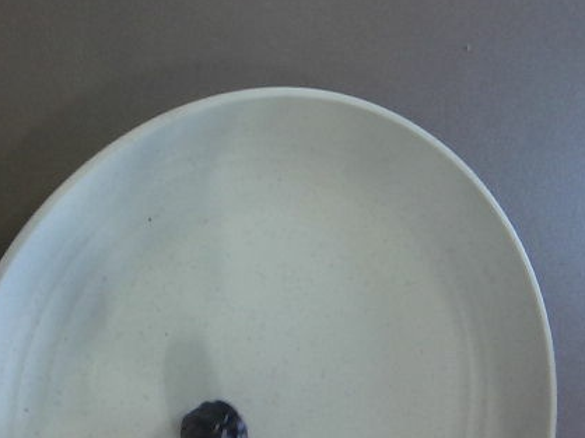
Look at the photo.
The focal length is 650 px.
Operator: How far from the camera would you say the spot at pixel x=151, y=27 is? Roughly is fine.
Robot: 0.20 metres
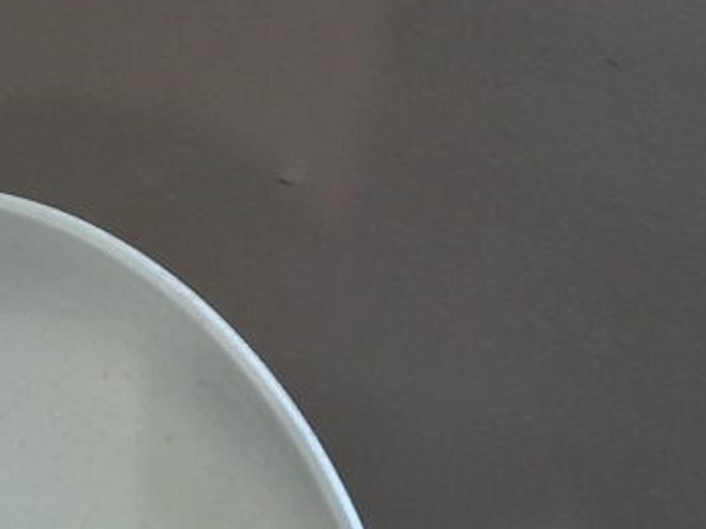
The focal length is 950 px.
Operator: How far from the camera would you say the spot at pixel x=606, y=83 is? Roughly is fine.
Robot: 0.20 metres
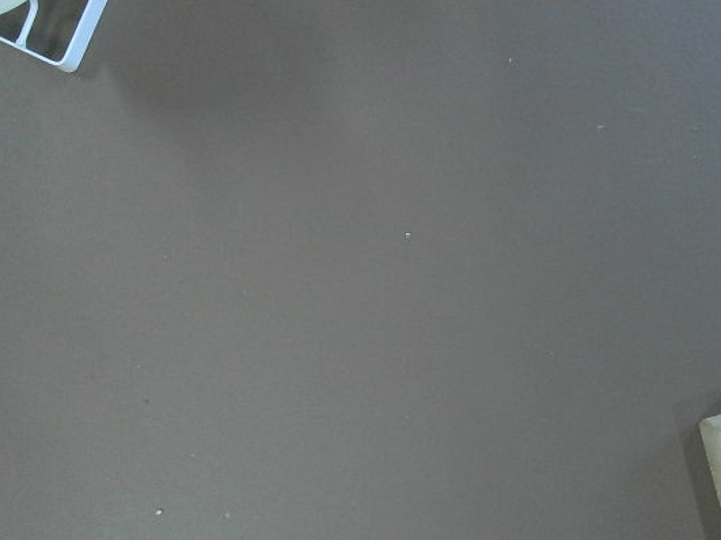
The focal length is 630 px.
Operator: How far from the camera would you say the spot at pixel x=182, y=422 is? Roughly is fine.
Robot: 0.35 metres
